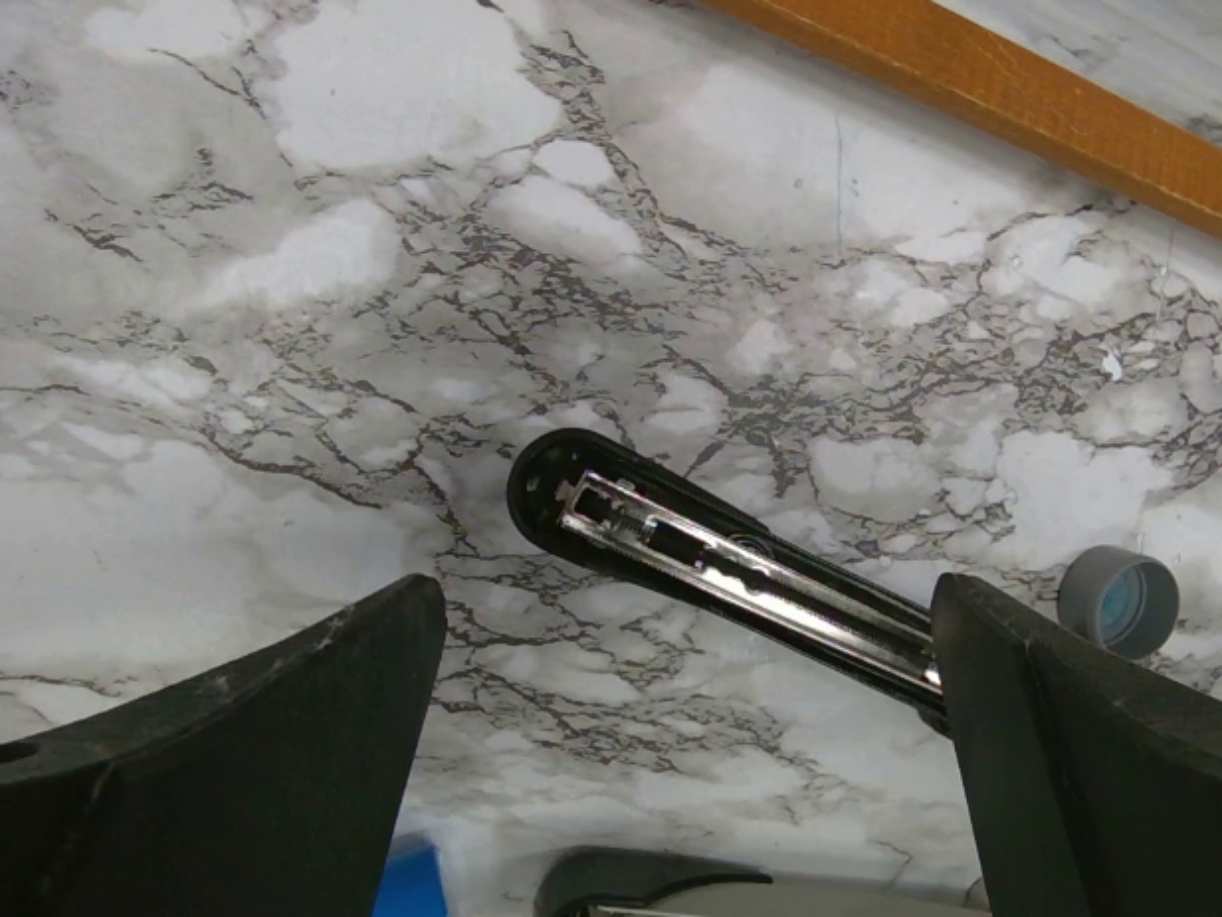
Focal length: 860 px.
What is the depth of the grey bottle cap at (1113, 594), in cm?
26.1
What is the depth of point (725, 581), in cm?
20.2
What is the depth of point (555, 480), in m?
0.189
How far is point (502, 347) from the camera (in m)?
0.197
